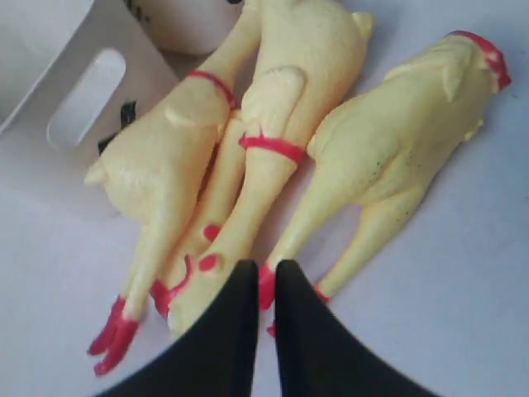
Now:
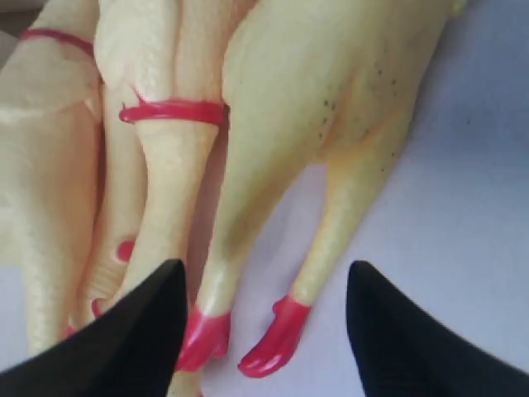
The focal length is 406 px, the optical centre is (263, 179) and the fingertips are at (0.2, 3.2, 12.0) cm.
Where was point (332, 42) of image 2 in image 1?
[390, 131]
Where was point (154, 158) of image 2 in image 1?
[255, 173]
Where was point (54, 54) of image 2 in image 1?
[210, 90]
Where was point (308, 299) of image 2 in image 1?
[328, 293]
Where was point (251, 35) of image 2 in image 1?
[346, 113]
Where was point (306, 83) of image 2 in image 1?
[370, 149]
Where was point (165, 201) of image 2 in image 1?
[252, 203]
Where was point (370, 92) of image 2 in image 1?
[404, 166]
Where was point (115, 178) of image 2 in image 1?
[217, 181]
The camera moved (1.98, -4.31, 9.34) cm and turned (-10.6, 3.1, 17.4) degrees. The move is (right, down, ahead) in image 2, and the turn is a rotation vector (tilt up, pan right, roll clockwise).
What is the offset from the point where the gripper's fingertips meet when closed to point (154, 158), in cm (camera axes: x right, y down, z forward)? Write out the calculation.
Match in image 1: (255, 173)
Lens distortion: small
Without the rotation = (255, 173) rotated by (10.6, -3.1, -17.4) degrees = (220, 104)
Shift in x = 220 - 154 = 66 px
Pixels from centre = 220 - 263 = -43 px
Depth = (focal length * move right - pixels from centre * move ahead) / shift = (406 * 1.98 - (-43) * 9.34) / 66 = (803.88 - (-401.62)) / 66 = 1205.5 / 66 = 18.3 cm
Right of the camera = (x - centre x) * depth / focal length = (154 - 263) * 18.3 / 406 = -4.9 cm
Down from the camera = (y - centre y) * depth / focal length = (158 - 179) * 18.3 / 406 = -0.9 cm
Offset = (right, down, depth) - fingertips = (-4.9, -0.9, 18.3) - (0.2, 3.2, 12.0) = (-5.1, -4.1, 6.3) cm
Between the fingers? no
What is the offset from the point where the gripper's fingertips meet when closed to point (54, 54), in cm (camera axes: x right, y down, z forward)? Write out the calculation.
Match in image 1: (210, 90)
Lens distortion: small
Without the rotation = (210, 90) rotated by (10.6, -3.1, -17.4) degrees = (146, 32)
Shift in x = 146 - 54 = 92 px
Pixels from centre = 146 - 263 = -117 px
Depth = (focal length * move right - pixels from centre * move ahead) / shift = (406 * 1.98 - (-117) * 9.34) / 92 = (803.88 - (-1092.78)) / 92 = 1896.66 / 92 = 20.6 cm
Right of the camera ~ -10.5 cm
Down from the camera ~ -6.3 cm
Offset = (right, down, depth) - fingertips = (-10.5, -6.3, 20.6) - (0.2, 3.2, 12.0) = (-10.7, -9.5, 8.6) cm
Between the fingers? no
